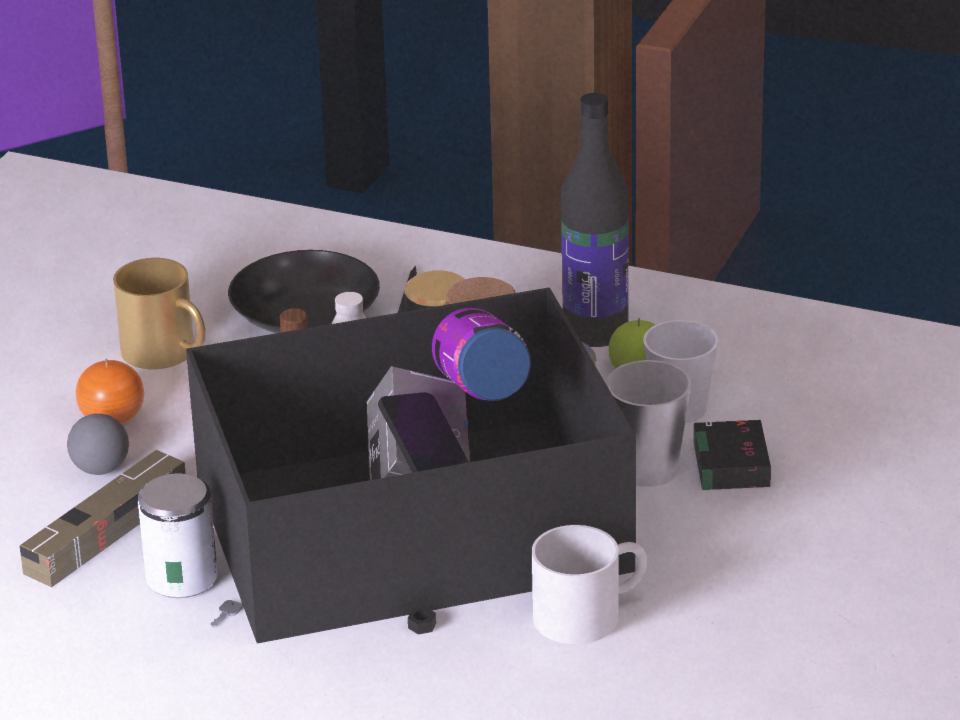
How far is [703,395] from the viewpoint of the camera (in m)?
3.50

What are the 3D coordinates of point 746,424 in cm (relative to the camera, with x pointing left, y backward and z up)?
(-29.0, -345.9, -7.0)

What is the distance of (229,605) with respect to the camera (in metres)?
3.25

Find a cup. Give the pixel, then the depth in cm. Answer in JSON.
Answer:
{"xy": [653, 415], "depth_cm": 334.8}

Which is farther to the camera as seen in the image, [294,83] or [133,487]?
[294,83]

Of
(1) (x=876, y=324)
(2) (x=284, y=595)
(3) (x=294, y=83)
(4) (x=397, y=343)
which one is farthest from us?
(3) (x=294, y=83)

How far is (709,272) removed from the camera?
17.631ft

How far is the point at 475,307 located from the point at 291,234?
0.53 meters

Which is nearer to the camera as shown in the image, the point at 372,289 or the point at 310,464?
the point at 310,464

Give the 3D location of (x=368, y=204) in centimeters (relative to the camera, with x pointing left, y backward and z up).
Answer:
(19.9, -566.6, 27.7)

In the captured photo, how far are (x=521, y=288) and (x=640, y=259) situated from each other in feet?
4.63

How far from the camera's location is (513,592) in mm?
3254

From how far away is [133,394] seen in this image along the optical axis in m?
3.50

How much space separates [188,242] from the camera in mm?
3871

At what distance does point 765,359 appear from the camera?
3618 millimetres

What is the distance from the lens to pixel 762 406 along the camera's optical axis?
3.54 metres

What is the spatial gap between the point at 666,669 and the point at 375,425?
42.8 centimetres

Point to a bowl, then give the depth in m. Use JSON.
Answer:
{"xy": [300, 286], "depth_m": 3.764}

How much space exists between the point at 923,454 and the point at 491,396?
50.8cm
